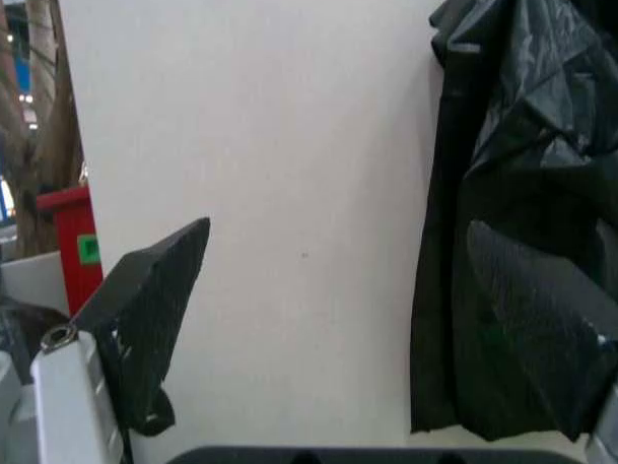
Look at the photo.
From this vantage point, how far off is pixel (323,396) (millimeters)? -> 460 millimeters
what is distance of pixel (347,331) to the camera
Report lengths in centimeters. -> 44.7 centimeters
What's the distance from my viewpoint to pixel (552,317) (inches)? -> 3.0 inches
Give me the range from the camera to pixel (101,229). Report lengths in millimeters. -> 430 millimeters
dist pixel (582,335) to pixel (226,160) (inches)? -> 15.5 inches
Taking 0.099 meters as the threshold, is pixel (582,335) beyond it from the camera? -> No
